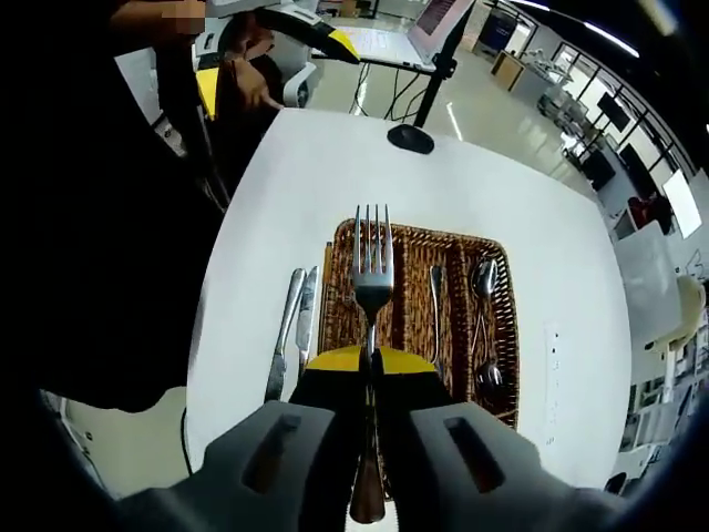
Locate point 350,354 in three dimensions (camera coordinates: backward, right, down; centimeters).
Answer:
(-10.3, -0.8, 5.1)

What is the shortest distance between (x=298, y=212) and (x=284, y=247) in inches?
2.46

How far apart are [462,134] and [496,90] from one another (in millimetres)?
2623

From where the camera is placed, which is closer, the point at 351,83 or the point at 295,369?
the point at 295,369

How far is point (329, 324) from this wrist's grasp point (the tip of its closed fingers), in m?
0.119

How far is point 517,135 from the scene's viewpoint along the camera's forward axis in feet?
8.182

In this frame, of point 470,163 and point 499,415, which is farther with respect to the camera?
point 470,163

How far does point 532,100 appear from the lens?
3.180 metres

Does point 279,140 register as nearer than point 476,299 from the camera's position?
No

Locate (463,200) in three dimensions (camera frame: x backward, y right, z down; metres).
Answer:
(-0.422, 0.187, -0.090)

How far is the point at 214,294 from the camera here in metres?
0.264

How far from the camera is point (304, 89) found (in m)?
0.843

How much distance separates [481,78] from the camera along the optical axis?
3.401 m

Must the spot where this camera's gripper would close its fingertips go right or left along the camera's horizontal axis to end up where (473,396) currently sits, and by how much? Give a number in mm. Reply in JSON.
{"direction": "right", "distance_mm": 136}

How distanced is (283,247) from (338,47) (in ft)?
0.908

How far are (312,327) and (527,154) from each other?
3222 millimetres

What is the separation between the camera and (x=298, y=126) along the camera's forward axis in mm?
437

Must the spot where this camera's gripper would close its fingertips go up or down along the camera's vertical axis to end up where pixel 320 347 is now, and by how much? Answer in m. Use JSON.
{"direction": "down", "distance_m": 0.066}

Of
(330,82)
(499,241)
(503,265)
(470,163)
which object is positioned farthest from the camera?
(330,82)

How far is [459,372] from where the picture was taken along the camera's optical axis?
25.3 centimetres

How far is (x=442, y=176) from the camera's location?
438 mm

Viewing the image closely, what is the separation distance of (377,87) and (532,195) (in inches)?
97.19

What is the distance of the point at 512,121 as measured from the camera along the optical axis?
2688 millimetres

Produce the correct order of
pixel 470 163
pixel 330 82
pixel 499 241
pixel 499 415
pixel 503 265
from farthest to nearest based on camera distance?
pixel 330 82 → pixel 470 163 → pixel 499 241 → pixel 503 265 → pixel 499 415

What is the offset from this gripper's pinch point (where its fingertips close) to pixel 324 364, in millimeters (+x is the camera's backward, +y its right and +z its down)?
(33, -31, -2)

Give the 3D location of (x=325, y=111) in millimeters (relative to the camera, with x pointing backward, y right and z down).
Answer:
(-476, -97, -315)

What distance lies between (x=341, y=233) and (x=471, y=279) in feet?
0.667
